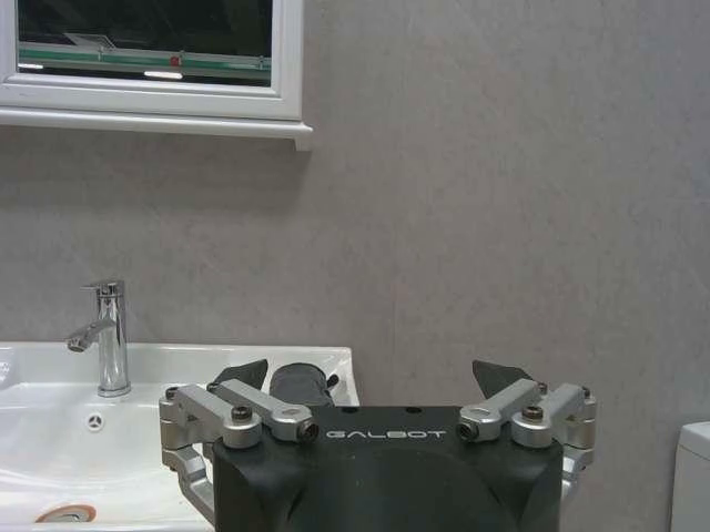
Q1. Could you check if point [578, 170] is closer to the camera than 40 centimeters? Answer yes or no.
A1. No.

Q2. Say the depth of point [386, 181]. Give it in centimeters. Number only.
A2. 81.1

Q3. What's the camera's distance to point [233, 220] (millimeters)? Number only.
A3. 791

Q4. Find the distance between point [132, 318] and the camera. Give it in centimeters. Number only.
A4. 78.8

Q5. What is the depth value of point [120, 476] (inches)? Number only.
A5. 25.4

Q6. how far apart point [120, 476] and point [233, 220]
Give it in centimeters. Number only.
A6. 44.6

